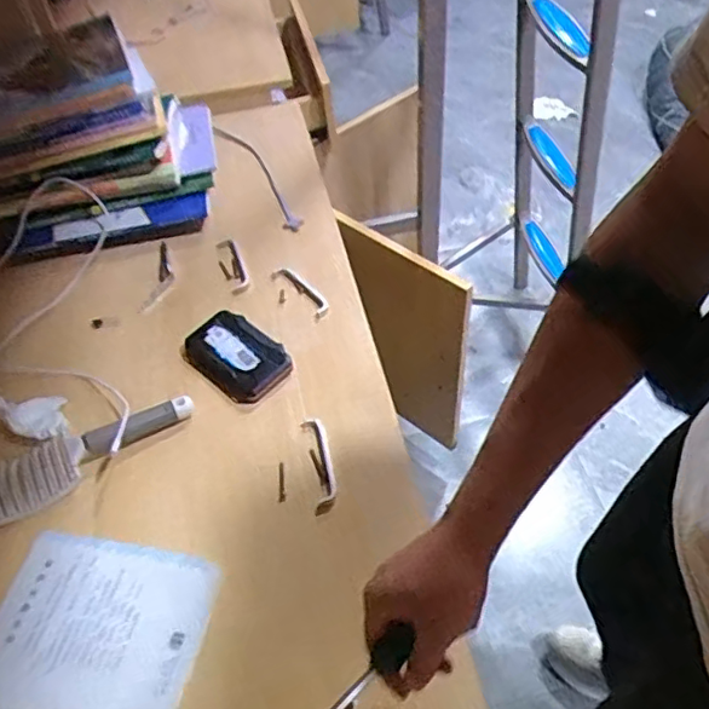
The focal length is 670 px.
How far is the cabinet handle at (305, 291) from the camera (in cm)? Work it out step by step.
Endpoints: (279, 269), (327, 312)
Actual size ≈ 8.1 cm
Apparent size = √((327 - 279)² + (312 - 269)²) = 64 px
Distance from the camera = focal length · actual size / apparent size = 670 · 8.1 / 64 = 84.8 cm
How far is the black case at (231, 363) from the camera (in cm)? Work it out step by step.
Endpoints: (201, 325), (274, 387)
Actual size ≈ 11.0 cm
Apparent size = √((274 - 201)² + (387 - 325)²) = 96 px
Distance from the camera = focal length · actual size / apparent size = 670 · 11.0 / 96 = 76.8 cm
